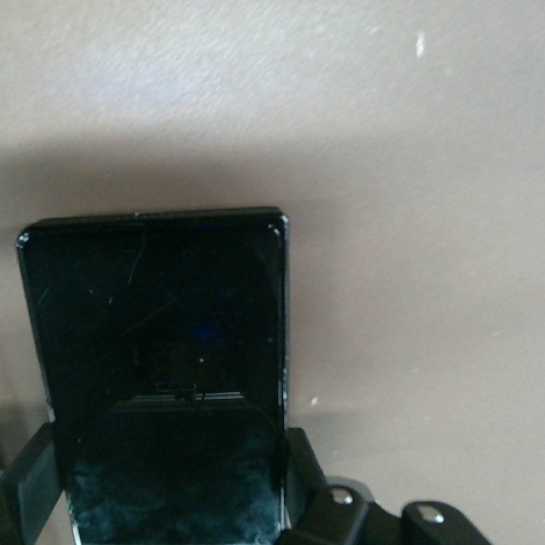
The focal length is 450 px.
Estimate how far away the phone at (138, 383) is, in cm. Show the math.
Real size: about 6.8 cm
Opposite edges: (45, 386), (287, 380)
Apparent size = sqrt((287 - 45)^2 + (386 - 380)^2) = 242 px
Depth = focal length * real size / apparent size = 450 * 6.8 / 242 = 12.6 cm
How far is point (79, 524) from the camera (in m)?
0.139
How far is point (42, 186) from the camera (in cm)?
12.8
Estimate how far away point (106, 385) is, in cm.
12.6
